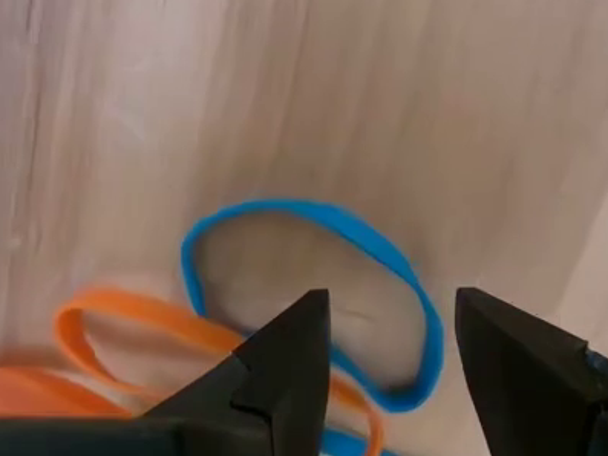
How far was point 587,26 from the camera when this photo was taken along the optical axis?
3.89 inches

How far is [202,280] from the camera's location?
0.374 ft

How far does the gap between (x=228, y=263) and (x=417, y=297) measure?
1.78 inches

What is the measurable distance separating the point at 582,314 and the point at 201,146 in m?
0.102

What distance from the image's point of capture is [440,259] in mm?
115

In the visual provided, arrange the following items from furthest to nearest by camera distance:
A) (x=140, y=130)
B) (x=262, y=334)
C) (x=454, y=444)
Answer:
(x=454, y=444), (x=140, y=130), (x=262, y=334)

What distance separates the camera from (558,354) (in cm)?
6.9

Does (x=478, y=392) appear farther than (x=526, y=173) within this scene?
No

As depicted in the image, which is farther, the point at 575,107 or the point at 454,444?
the point at 454,444

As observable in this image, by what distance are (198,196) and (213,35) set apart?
33 mm

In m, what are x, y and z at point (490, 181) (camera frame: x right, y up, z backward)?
(0.042, 0.011, -0.109)

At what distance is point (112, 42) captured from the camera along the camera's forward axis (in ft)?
0.317

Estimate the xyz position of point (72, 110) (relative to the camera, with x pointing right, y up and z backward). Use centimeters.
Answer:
(-4.5, 2.3, -10.1)

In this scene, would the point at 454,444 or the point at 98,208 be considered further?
the point at 454,444

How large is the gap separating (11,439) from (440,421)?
116 mm

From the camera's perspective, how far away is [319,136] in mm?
104

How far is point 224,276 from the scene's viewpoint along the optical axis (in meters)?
0.114

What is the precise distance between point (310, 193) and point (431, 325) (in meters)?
0.045

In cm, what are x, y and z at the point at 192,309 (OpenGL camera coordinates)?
(-2.5, -1.9, -11.6)

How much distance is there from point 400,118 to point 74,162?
0.067 meters

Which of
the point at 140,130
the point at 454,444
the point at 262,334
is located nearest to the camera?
the point at 262,334

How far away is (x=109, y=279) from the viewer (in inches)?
4.44

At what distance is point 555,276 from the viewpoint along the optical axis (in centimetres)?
11.8
